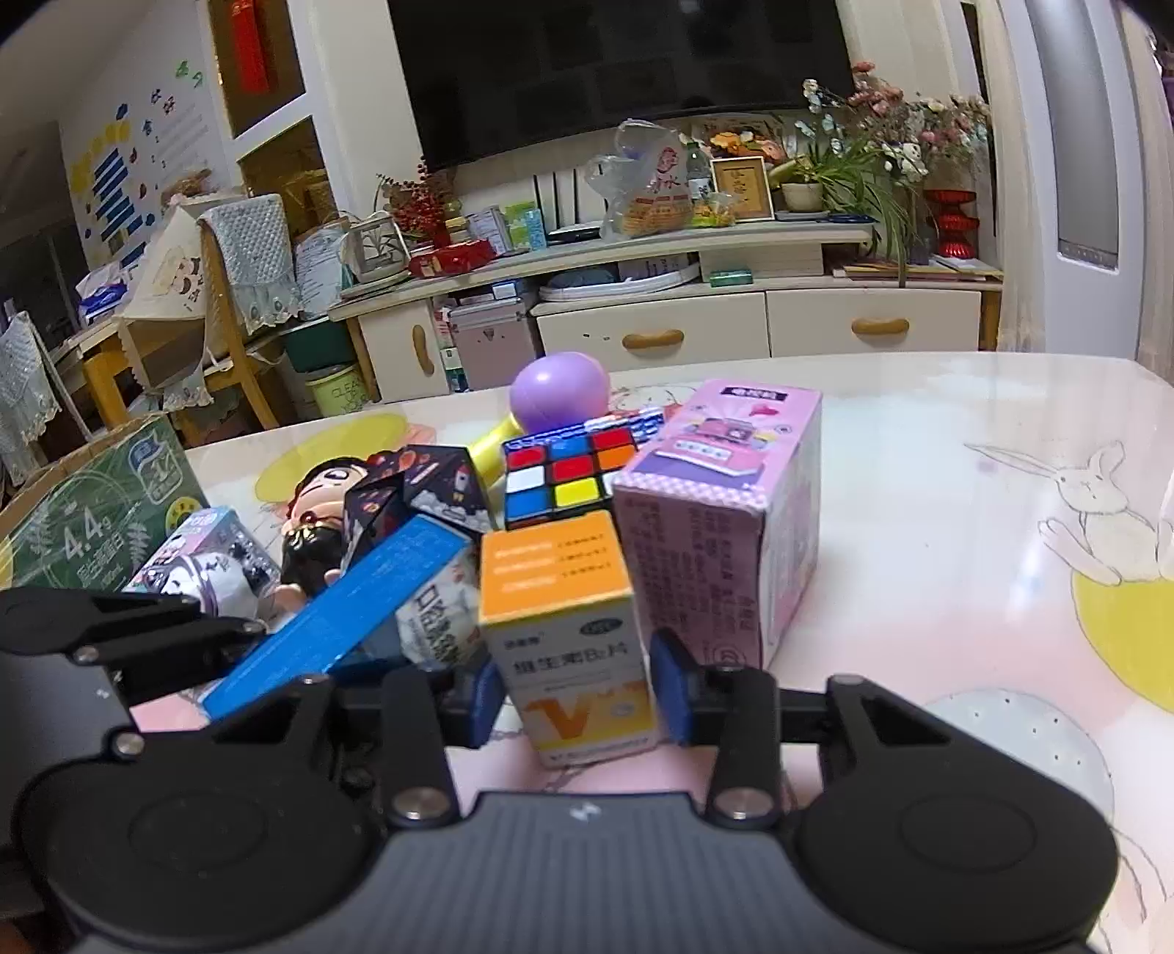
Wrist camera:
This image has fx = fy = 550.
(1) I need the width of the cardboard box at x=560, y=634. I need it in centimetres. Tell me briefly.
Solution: The real width of the cardboard box at x=560, y=634 is roughly 2.8 cm.
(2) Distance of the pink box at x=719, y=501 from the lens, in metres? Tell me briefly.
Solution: In camera coordinates, the pink box at x=719, y=501 has a depth of 0.121 m.
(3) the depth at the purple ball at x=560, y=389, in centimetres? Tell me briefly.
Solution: Relative to the camera, the purple ball at x=560, y=389 sits at a depth of 21.6 cm.
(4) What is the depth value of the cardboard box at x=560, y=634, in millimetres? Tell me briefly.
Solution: The camera sees the cardboard box at x=560, y=634 at a depth of 99 mm.
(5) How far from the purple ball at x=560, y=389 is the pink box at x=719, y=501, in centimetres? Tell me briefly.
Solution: From the pink box at x=719, y=501 to the purple ball at x=560, y=389 it is 11.3 cm.
